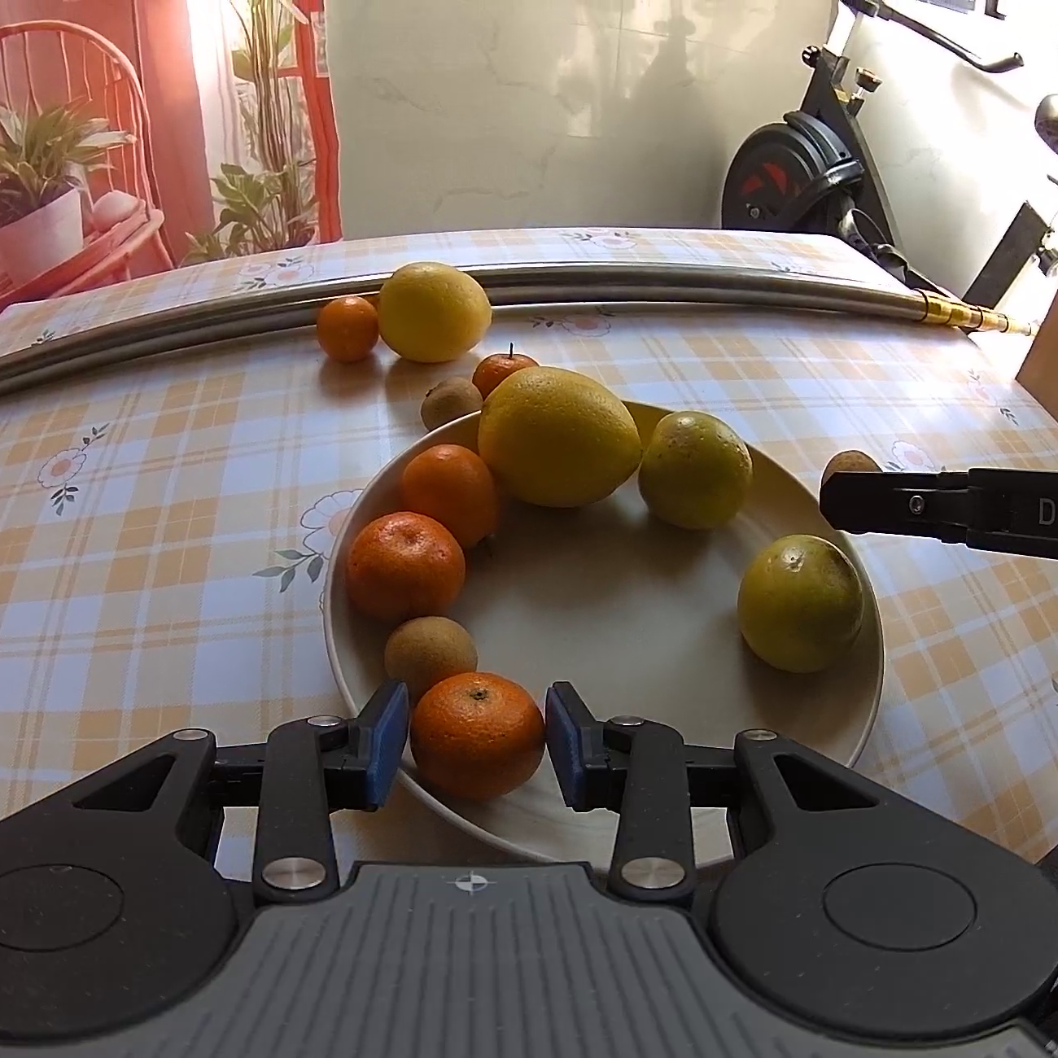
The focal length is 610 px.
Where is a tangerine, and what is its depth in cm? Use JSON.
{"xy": [404, 567], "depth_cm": 18.8}
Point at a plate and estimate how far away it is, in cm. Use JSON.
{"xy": [613, 601], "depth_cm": 21.9}
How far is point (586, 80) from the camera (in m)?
1.089
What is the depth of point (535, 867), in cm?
6.2
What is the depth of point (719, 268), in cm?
36.7
